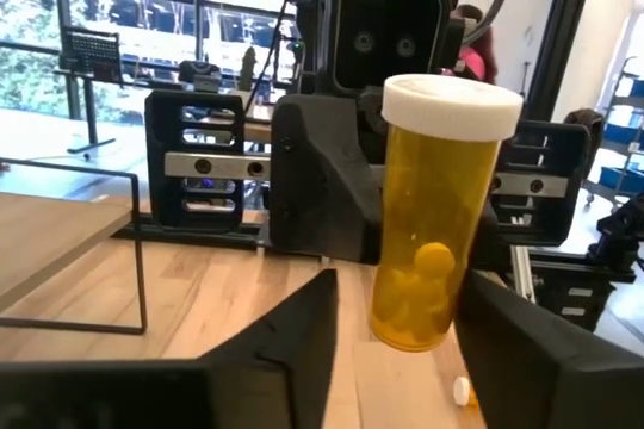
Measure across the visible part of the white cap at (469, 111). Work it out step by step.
Actual size ≈ 2.6 cm
Opposite edges: (385, 97), (517, 119)
Size in pixels = √((517 - 385)² + (119 - 97)²) = 134 px
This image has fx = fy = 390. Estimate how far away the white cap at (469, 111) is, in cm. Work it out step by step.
Distance from the camera = focal length × actual size / size in pixels = 390 × 2.6 / 134 = 7.6 cm
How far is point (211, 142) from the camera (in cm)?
16.0
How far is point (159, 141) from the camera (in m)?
0.15
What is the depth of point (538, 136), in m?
0.18
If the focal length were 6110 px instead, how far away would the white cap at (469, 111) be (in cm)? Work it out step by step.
Distance from the camera = focal length × actual size / size in pixels = 6110 × 2.6 / 134 = 118.6 cm
